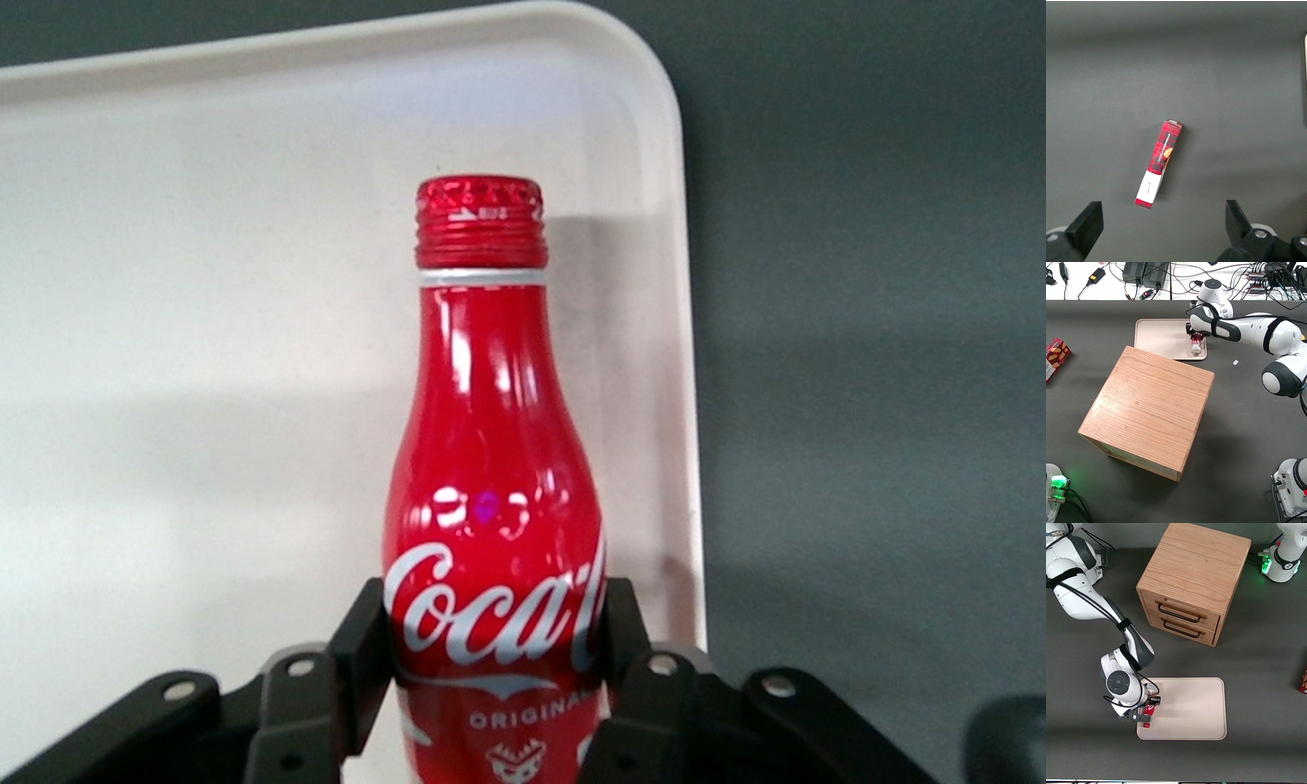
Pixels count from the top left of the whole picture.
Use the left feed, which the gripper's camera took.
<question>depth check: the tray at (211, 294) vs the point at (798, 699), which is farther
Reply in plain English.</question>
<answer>The tray at (211, 294) is farther.</answer>
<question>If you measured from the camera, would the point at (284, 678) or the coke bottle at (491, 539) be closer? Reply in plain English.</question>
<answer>The point at (284, 678) sits closer.</answer>
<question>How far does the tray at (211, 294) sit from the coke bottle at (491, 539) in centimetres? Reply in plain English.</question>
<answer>That's roughly 12.4 centimetres.</answer>
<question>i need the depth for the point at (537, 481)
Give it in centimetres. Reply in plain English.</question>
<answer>That's 12.8 centimetres.</answer>
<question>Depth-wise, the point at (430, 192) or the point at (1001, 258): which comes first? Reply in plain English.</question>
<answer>The point at (430, 192) is the nearer one.</answer>
